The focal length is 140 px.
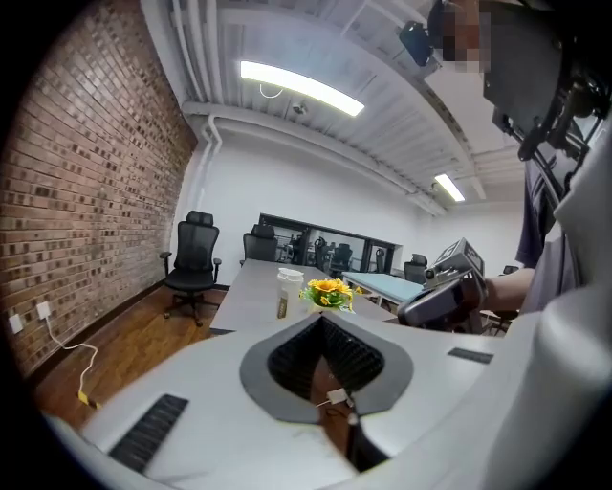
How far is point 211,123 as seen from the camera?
121.5 centimetres

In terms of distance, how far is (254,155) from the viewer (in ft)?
6.751

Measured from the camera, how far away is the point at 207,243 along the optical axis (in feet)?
4.822

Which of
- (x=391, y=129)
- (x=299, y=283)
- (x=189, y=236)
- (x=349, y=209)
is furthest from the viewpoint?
(x=349, y=209)

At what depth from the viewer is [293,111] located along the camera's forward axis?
1.706 metres

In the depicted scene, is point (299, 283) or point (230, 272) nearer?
point (299, 283)

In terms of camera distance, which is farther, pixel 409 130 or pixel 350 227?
pixel 350 227

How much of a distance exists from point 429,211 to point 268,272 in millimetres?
3949

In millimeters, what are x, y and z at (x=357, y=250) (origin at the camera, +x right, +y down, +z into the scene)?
(920, 281, 3285)

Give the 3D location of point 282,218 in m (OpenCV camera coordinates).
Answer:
(-0.578, -0.323, 2.307)

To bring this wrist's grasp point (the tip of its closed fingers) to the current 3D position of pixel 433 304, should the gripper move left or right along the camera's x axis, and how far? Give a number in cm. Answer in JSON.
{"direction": "right", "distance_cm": 12.1}

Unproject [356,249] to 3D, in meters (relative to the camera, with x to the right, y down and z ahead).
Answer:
(0.894, 0.258, 3.276)

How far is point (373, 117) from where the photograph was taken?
1.580 m

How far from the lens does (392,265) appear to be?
3.571 metres

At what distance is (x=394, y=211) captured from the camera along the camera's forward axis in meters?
3.256

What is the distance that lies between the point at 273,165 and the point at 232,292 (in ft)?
7.206

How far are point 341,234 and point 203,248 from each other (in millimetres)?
2484

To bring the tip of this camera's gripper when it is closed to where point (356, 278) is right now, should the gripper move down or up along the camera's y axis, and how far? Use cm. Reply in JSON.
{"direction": "down", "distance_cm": 35.9}

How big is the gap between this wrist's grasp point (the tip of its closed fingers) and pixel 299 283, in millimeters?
345

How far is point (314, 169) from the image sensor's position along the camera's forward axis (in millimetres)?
2456

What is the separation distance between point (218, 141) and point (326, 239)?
2.517 meters

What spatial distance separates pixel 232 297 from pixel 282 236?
204.6 centimetres

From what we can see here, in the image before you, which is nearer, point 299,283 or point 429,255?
point 299,283

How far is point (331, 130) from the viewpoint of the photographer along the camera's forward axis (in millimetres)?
2031

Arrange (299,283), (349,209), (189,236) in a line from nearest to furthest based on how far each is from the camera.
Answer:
(299,283), (189,236), (349,209)

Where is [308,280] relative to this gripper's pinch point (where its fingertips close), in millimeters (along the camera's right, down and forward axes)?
(-80, 276, 968)

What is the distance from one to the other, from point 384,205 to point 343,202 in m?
1.133
